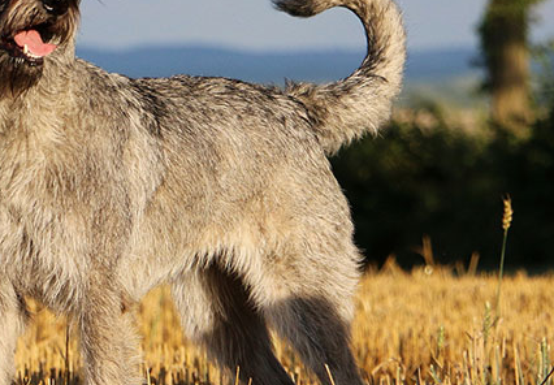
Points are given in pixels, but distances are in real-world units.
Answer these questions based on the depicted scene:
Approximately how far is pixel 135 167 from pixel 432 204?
655 inches

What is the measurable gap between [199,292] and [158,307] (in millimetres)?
1905

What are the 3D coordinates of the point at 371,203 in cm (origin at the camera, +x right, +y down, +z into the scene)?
(183, 22, 2177)

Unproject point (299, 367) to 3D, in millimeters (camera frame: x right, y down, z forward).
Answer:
(130, 1001, 6391)

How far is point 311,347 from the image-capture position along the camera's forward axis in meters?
5.27

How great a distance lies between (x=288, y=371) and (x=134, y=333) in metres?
1.84

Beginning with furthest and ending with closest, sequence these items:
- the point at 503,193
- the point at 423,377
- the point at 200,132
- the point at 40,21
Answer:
the point at 503,193, the point at 423,377, the point at 200,132, the point at 40,21

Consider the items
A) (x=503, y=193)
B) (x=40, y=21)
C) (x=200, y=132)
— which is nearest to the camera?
(x=40, y=21)

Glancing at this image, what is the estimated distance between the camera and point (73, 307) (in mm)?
4486

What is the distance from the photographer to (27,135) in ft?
14.4

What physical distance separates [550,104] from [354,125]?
14.2m

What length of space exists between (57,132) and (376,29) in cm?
213

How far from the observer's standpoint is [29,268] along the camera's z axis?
14.4 feet

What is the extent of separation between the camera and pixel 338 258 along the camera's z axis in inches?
214

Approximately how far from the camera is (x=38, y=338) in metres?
7.30

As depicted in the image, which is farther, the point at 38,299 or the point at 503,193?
the point at 503,193

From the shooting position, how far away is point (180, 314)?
562 cm

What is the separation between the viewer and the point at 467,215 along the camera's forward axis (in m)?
20.3

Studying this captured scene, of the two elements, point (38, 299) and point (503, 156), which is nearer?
point (38, 299)

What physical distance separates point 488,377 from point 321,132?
4.94ft

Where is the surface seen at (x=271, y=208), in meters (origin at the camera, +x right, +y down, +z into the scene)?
(-0.03, 0.08, 5.26)

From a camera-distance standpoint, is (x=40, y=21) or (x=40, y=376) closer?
(x=40, y=21)

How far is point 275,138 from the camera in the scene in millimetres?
5326
